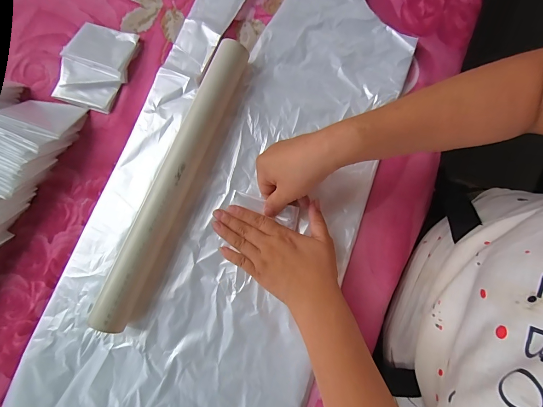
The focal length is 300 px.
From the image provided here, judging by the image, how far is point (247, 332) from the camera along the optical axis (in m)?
0.335

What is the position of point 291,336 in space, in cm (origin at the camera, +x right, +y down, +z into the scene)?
(2.2, 14.7, 32.8)

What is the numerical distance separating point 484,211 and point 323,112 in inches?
9.14

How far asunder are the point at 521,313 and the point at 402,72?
305 mm

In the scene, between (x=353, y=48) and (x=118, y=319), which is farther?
(x=353, y=48)

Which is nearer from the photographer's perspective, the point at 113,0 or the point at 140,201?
the point at 140,201

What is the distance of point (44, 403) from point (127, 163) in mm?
275

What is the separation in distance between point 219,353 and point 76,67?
1.309 ft

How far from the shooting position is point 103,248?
0.350 metres

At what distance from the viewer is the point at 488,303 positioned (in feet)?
0.700

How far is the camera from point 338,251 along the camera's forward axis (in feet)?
1.124

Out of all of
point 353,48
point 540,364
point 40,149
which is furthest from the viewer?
point 353,48

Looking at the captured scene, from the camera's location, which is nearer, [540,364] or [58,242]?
[540,364]

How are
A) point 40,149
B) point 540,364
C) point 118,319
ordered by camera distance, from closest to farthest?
point 540,364 → point 118,319 → point 40,149

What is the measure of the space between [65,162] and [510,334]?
479 mm

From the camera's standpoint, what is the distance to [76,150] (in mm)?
383

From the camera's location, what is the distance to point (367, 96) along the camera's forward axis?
1.239ft

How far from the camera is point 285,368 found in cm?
32.3

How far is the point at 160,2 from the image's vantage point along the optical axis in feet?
1.365

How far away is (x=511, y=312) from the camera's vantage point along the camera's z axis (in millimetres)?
196

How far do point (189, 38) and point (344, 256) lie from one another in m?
0.346

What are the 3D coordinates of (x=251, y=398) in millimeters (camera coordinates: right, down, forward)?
(-22, 210, 320)

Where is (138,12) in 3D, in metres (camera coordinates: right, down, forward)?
(-0.186, -0.267, 0.414)
